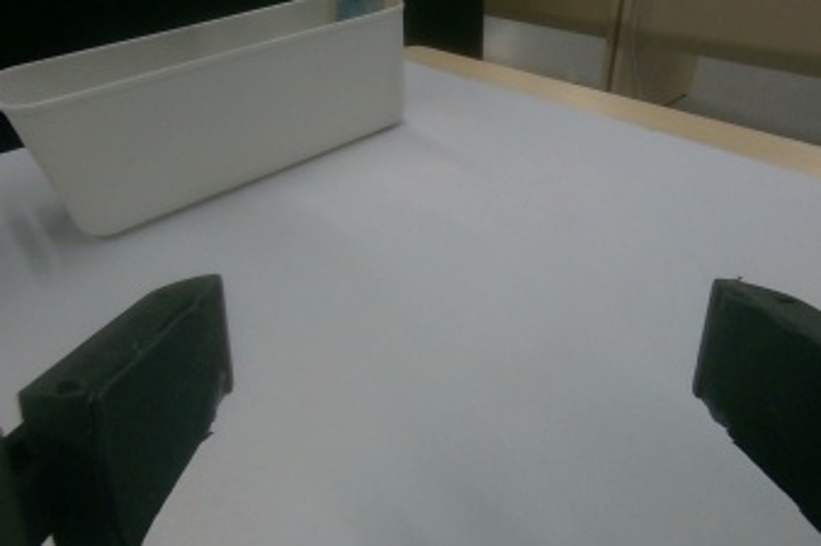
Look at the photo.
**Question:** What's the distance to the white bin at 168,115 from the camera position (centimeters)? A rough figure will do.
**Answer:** approximately 33 centimeters

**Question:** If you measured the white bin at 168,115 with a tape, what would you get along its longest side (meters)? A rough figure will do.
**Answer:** approximately 0.26 meters

